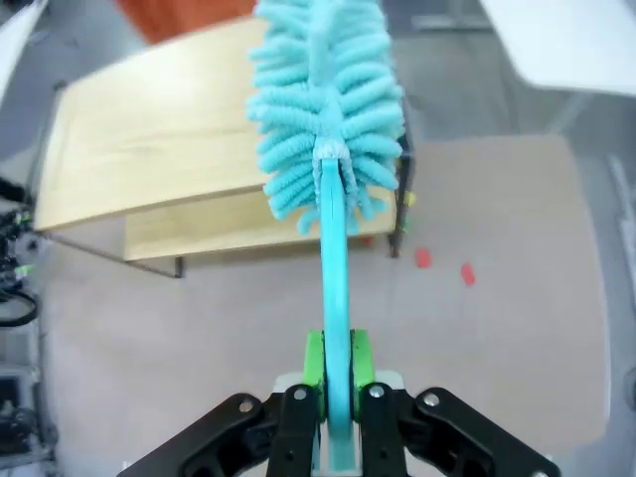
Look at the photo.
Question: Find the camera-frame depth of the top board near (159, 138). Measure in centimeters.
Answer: about 31.1 cm

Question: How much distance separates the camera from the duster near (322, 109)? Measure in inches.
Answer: about 5.2 in

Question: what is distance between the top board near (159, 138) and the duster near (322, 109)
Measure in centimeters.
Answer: about 24.1 cm

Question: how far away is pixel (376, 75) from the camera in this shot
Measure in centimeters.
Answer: about 13.1 cm

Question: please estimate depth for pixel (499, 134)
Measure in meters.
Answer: about 1.508 m

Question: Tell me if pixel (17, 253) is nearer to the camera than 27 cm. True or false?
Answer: false

